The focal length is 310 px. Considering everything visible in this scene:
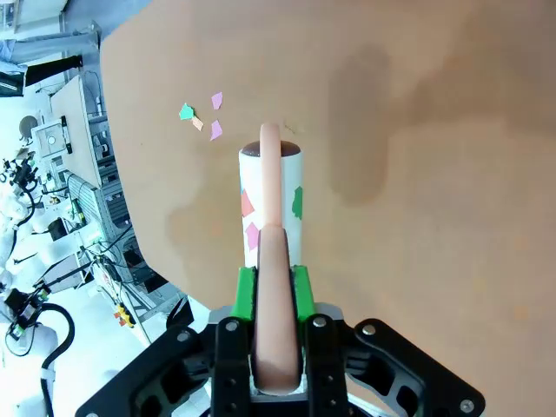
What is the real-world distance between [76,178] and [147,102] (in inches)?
64.73

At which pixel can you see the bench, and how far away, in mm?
[416,173], 233 mm

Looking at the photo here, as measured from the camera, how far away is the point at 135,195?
0.705 m

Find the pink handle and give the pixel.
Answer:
(271, 252)

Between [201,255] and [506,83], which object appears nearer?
[506,83]

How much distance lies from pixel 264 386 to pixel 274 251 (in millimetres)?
71

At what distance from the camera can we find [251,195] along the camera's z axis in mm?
187

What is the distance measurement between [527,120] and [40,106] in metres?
4.869

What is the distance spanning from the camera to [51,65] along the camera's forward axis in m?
2.802

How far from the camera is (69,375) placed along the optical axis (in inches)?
99.20

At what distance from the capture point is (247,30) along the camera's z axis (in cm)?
30.7

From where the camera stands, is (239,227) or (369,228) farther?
(239,227)

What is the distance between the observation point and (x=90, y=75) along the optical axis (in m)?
2.952

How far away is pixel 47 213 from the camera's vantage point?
1.919 meters

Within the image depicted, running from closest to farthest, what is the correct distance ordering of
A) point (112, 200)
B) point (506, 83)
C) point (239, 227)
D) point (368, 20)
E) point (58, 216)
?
point (506, 83) < point (368, 20) < point (239, 227) < point (112, 200) < point (58, 216)

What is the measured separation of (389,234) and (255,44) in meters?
0.237

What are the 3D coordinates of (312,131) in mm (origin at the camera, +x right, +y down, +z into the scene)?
(32, -79, 294)

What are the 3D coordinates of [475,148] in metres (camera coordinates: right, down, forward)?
(0.141, -0.047, 0.192)

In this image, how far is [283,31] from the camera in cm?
27.5
